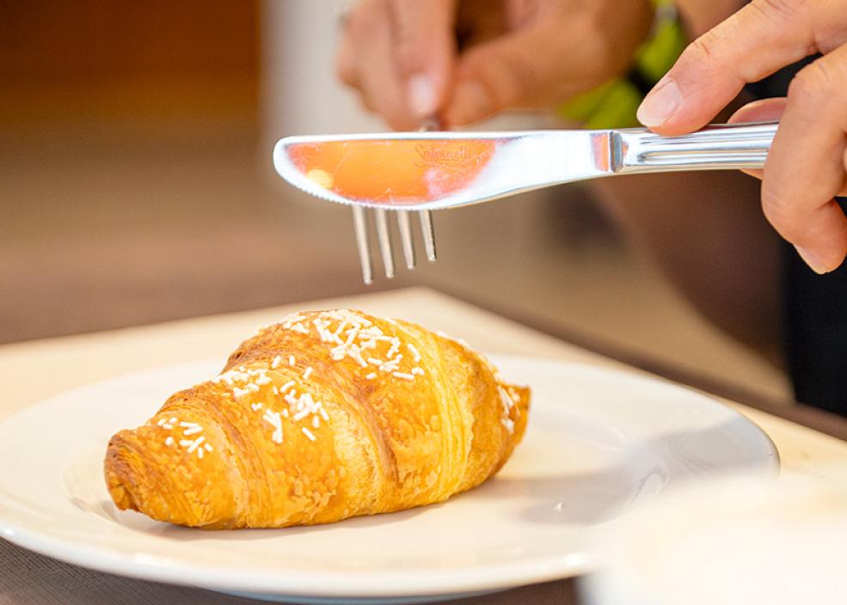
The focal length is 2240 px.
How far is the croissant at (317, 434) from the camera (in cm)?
65.6
